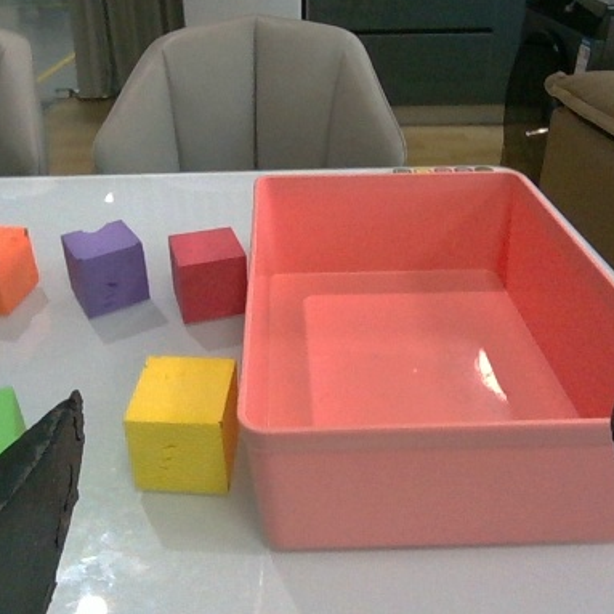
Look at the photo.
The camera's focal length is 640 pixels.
Input: how much to nudge the hand left or right for the yellow cube
Answer in centimetres. Count left as positive.
Output: +6
Input: How should the TCP move vertically in its camera image, up or down, to point straight at the yellow cube?
Output: down
Input: Forward gap along the approach axis between gripper tips and the yellow cube in centimetres?
Output: 21
